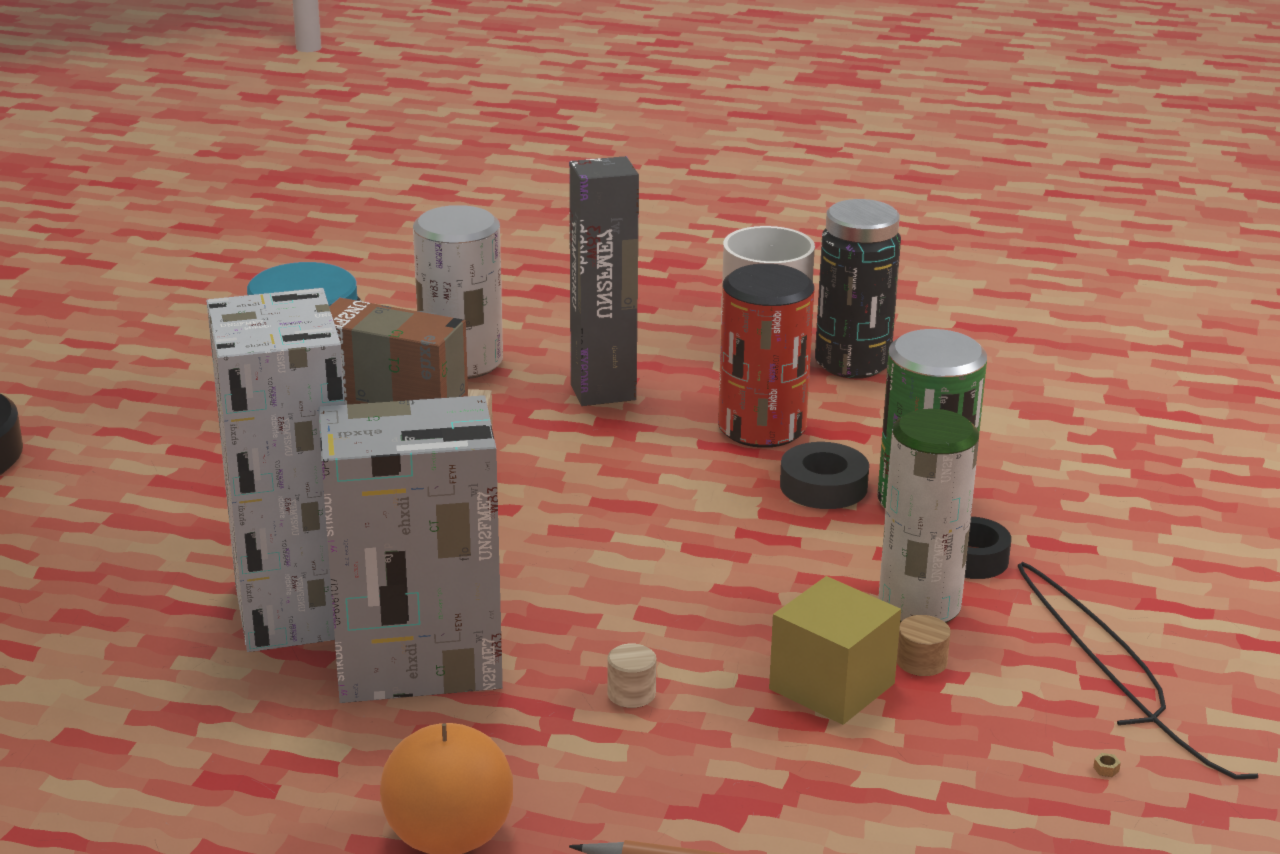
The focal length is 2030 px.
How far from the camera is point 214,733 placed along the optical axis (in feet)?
3.894

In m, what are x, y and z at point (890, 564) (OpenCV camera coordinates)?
(0.158, 0.087, 1.278)

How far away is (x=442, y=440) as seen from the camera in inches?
45.37

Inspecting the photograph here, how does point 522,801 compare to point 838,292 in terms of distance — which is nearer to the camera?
point 522,801

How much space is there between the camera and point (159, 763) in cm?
116.2

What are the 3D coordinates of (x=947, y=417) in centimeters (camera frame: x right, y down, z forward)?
(19.0, -0.6, 125.5)

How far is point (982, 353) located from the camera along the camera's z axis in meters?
1.360

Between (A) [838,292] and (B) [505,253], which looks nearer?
(A) [838,292]

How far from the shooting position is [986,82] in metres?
2.201

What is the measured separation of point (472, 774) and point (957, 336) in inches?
19.76

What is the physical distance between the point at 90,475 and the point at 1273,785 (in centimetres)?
82.4

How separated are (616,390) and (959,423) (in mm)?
366

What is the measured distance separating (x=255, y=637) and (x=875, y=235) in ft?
1.861

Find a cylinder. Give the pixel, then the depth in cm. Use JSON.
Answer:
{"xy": [923, 645], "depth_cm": 123.3}

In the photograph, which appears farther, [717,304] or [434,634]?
[717,304]

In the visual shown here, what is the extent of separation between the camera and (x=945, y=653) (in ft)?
4.079

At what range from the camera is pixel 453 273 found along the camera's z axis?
5.026 feet

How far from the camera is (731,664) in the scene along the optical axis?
49.33 inches

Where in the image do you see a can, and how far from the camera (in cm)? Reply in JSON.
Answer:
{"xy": [928, 513], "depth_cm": 124.5}
